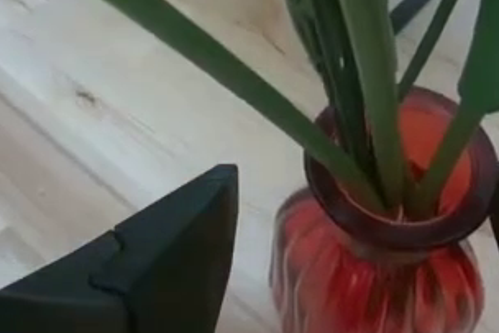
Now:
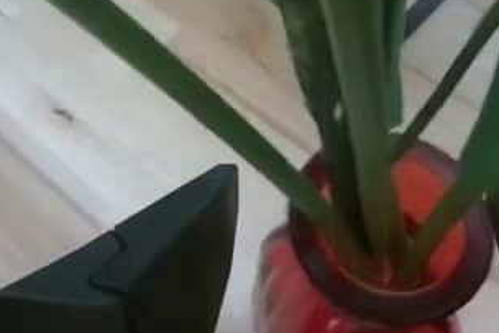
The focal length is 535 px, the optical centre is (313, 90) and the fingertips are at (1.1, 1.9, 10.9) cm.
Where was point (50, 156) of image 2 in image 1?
[74, 135]
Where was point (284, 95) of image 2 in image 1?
[296, 75]
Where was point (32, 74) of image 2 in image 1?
[55, 60]
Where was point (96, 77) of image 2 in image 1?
[118, 62]
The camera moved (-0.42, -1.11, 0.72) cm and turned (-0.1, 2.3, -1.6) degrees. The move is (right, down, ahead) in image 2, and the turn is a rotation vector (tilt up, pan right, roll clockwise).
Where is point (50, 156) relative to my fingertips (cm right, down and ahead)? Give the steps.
Match in image 1: (74, 135)
Lens distortion: small
Without the rotation = (74, 135) rotated by (0.1, -2.3, 1.6) degrees = (47, 128)
Shift in y = 128 - 156 = -28 px
Pixels from centre = 128 - 90 = 38 px
Depth = (focal length * move down - pixels from centre * move ahead) / shift = (535 * (-1.11) - 38 * 0.72) / (-28) = (-593.85 - 27.36) / (-28) = -621.21 / (-28) = 22.2 cm
Right of the camera = (x - centre x) * depth / focal length = (50 - 313) * 22.2 / 535 = -10.9 cm
Down from the camera = (y - centre y) * depth / focal length = (156 - 90) * 22.2 / 535 = 2.7 cm
Offset = (right, down, depth) - fingertips = (-10.9, 2.7, 22.2) - (1.1, 1.9, 10.9) = (-12.0, 0.8, 11.3) cm
If I closed now, would that point be between the fingertips? no
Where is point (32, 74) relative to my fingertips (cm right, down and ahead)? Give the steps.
Match in image 1: (55, 60)
Lens distortion: small
Without the rotation = (55, 60) rotated by (0.1, -2.3, 1.6) degrees = (29, 51)
Shift in y = 51 - 74 = -23 px
Pixels from centre = 51 - 90 = -39 px
Depth = (focal length * move down - pixels from centre * move ahead) / shift = (535 * (-1.11) - (-39) * 0.72) / (-23) = (-593.85 - (-28.08)) / (-23) = -565.77 / (-23) = 24.6 cm
Right of the camera: about -13.1 cm
Down from the camera: about -0.7 cm
Offset = (right, down, depth) - fingertips = (-13.1, -0.7, 24.6) - (1.1, 1.9, 10.9) = (-14.2, -2.6, 13.7) cm
If I closed now, would that point be between the fingertips? no
